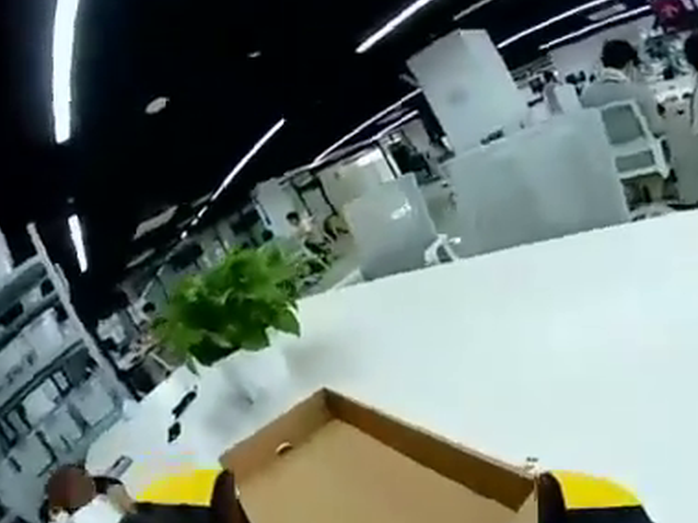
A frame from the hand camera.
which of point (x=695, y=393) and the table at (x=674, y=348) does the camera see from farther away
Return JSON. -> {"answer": "table at (x=674, y=348)"}
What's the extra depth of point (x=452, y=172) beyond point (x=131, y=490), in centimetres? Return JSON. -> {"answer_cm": 36.2}
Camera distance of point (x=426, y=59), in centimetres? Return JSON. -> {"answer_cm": 478.6}
